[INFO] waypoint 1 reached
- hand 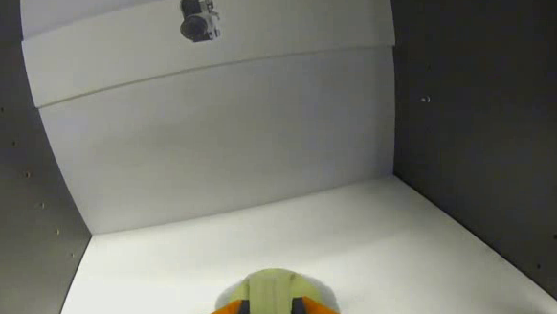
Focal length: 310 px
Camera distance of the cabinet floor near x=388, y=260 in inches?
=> 8.5 in
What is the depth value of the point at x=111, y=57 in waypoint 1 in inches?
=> 8.9 in
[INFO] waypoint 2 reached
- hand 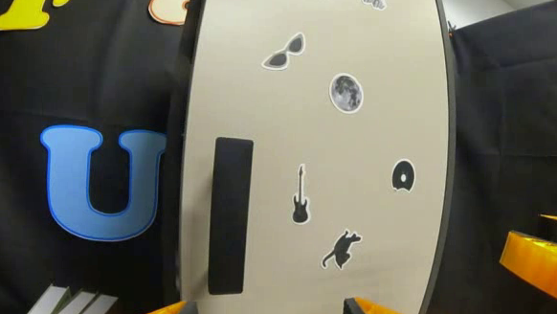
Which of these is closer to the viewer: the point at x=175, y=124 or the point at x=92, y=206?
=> The point at x=175, y=124
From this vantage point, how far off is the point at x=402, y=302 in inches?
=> 15.0 in
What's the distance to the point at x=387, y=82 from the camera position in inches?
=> 14.6 in
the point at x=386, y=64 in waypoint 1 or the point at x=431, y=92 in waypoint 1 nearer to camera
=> The point at x=431, y=92 in waypoint 1
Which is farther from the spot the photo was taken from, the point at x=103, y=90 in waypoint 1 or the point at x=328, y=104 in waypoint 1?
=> The point at x=328, y=104 in waypoint 1
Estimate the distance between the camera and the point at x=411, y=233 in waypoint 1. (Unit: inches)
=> 9.5 in
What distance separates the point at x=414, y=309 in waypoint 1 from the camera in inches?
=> 6.5 in
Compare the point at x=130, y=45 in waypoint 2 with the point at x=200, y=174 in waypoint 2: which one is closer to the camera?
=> The point at x=200, y=174 in waypoint 2
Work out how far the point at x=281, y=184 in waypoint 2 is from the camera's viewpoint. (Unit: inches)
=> 12.7 in
